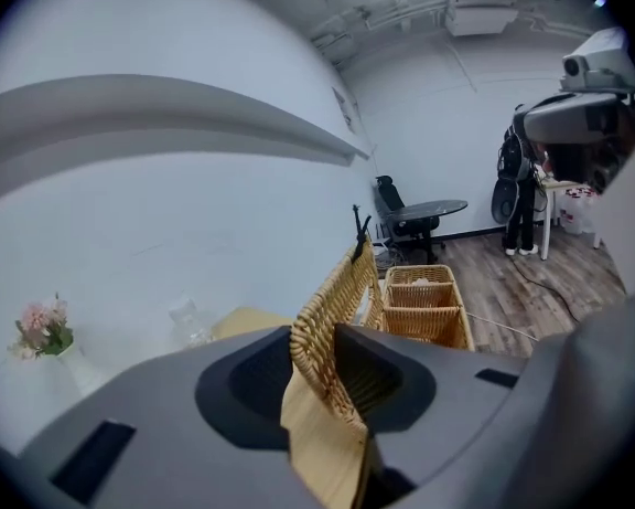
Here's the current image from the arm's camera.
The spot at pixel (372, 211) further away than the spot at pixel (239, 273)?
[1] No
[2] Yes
2
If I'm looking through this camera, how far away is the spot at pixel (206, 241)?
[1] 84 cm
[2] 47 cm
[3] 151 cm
2
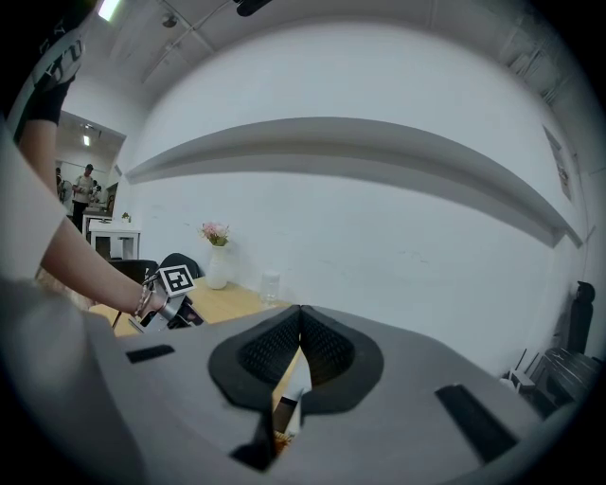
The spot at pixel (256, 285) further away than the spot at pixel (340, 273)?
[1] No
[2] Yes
2
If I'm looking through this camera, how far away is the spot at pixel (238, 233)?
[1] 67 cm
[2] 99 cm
1
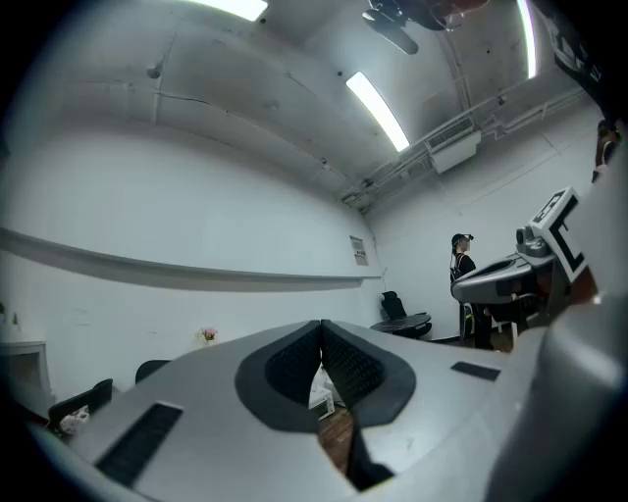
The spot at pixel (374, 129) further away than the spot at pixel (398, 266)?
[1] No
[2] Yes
1
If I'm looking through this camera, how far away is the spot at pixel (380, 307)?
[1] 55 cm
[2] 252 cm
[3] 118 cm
2
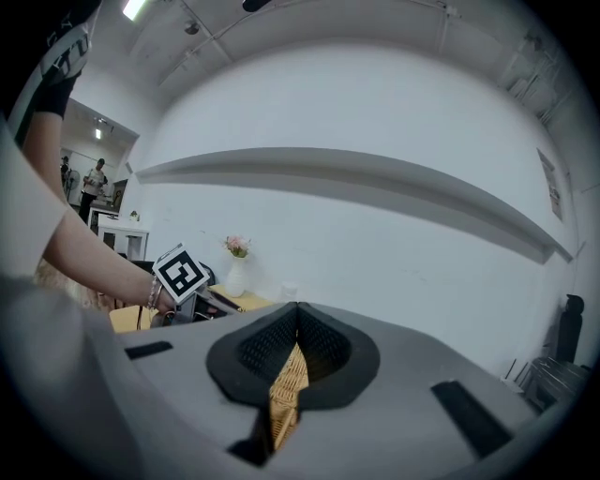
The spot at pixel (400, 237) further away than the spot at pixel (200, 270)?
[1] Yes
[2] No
1
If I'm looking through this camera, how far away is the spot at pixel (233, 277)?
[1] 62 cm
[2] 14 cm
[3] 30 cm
1
